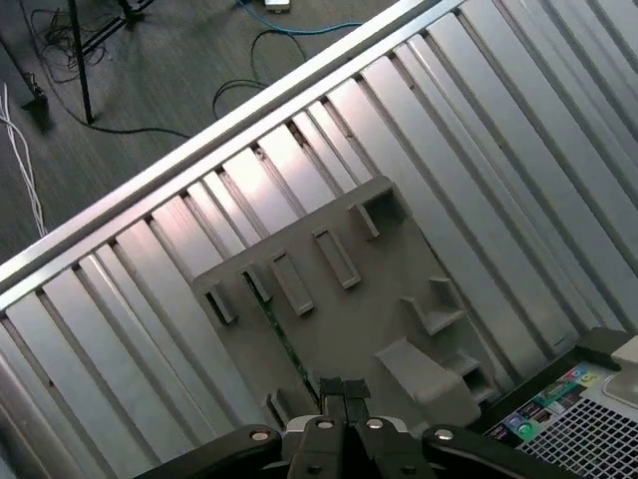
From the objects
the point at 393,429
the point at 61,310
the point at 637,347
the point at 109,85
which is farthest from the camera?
the point at 109,85

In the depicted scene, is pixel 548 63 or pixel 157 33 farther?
pixel 157 33

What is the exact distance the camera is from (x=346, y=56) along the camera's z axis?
37.9 cm

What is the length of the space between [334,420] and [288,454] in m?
0.017

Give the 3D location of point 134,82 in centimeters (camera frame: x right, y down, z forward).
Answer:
(-56.0, -49.8, 119.7)

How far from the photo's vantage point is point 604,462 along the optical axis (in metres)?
0.255

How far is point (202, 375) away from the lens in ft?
1.189

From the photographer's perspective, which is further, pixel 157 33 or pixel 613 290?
pixel 157 33

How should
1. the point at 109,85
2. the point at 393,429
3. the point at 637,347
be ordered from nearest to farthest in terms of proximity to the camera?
the point at 393,429, the point at 637,347, the point at 109,85

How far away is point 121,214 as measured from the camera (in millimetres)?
371

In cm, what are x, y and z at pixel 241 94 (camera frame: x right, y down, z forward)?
(-23.1, -46.1, 120.4)

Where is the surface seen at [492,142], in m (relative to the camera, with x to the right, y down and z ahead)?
(0.169, -0.099, 0.379)

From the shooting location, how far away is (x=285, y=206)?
0.369 m

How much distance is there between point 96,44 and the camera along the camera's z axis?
1.164m

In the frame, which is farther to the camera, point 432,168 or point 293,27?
point 293,27

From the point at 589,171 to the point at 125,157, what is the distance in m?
1.187

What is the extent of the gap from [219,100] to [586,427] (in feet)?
3.901

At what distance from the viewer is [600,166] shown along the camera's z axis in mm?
380

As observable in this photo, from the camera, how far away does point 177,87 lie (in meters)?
1.200

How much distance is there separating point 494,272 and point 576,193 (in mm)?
112

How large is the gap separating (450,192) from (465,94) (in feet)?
0.321

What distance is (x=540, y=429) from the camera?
1.023ft

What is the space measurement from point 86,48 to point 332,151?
1160mm
